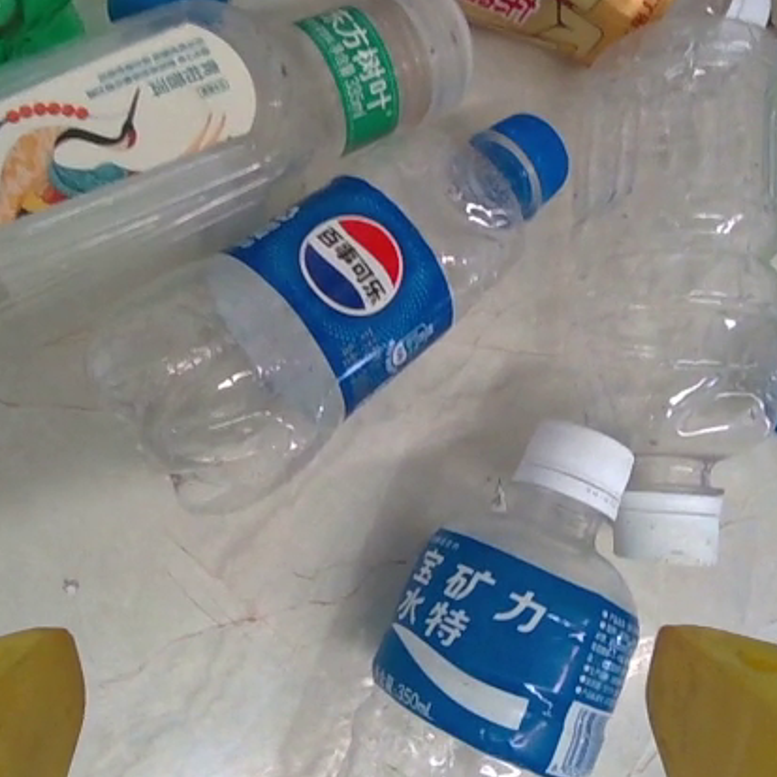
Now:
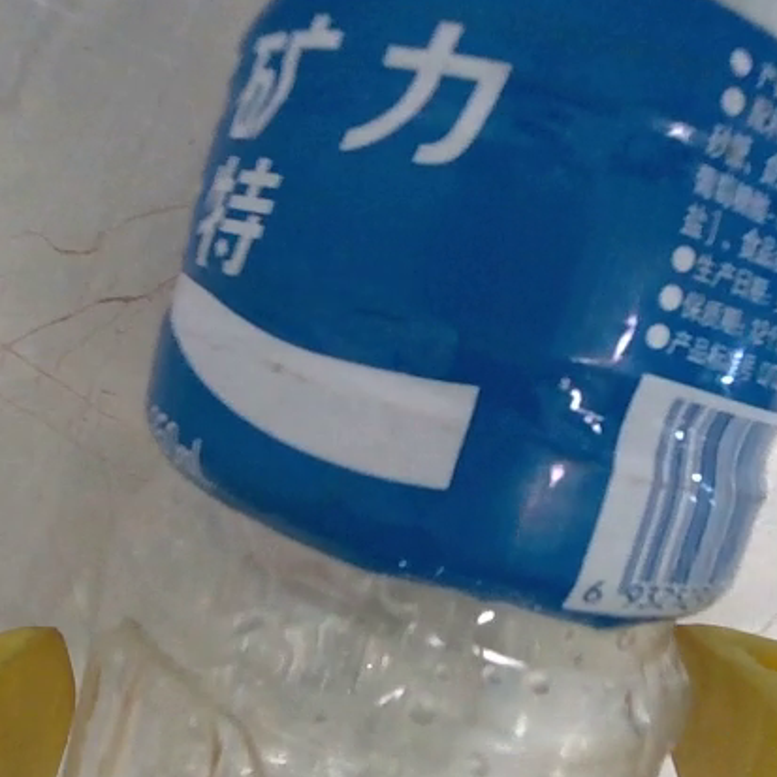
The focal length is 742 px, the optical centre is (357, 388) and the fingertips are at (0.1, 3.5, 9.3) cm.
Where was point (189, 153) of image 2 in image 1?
[362, 539]
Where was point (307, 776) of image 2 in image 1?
out of view
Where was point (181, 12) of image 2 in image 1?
[373, 476]
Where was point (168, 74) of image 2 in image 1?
[362, 502]
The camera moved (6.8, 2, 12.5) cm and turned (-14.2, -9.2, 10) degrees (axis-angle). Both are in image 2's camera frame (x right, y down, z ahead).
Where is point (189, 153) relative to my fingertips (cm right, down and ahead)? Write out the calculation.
In image 1: (362, 539)
Lens distortion: small
Corrected for the turn = (362, 539) rotated by (14.2, 9.2, -10) degrees = (491, 341)
Disparity in x = 491 - 189 = 302 px
Pixels from centre = 491 - 357 = 134 px
Depth = (focal length * move right - pixels from centre * move ahead) / disparity = (742 * 6.8 - 134 * 12.5) / 302 = (5045.6 - 1675) / 302 = 3370.6 / 302 = 11.2 cm
Right of the camera = (x - centre x) * depth / focal length = (189 - 357) * 11.2 / 742 = -2.5 cm
Down from the camera = (y - centre y) * depth / focal length = (153 - 388) * 11.2 / 742 = -3.5 cm
From the fingertips = (right, down, depth) - fingertips = (-2.5, -3.5, 11.2) - (0.1, 3.5, 9.3) = (-2.6, -7.0, 1.9) cm
Between the fingers? no
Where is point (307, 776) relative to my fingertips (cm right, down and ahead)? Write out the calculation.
In image 1: out of view, so can't triangulate
Depth ≈ 8.3 cm
Right of the camera = (x - centre x) * depth / focal length = (307 - 357) * 8.3 / 742 = -0.6 cm
Down from the camera = (y - centre y) * depth / focal length = (776 - 388) * 8.3 / 742 = 4.3 cm
From the fingertips = (right, down, depth) - fingertips = (-0.6, 4.3, 8.3) - (0.1, 3.5, 9.3) = (-0.7, 0.8, -1.0) cm
Between the fingers? yes
